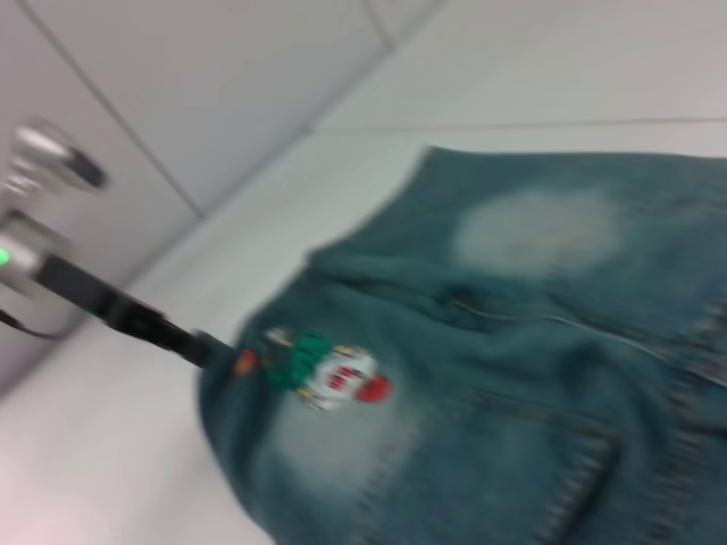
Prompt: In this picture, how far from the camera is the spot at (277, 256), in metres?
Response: Somewhere near 0.740 meters.

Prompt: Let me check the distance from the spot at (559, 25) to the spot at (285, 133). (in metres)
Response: Around 0.416 meters.

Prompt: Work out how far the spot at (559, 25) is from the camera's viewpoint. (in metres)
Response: It's roughly 0.784 meters from the lens.

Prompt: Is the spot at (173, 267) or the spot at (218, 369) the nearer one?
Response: The spot at (218, 369).

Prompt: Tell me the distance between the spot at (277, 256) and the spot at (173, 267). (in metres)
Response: Roughly 0.218 meters.

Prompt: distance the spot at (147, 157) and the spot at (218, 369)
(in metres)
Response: They're about 0.421 meters apart.

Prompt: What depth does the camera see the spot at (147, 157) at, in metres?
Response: Somewhere near 0.914 meters.

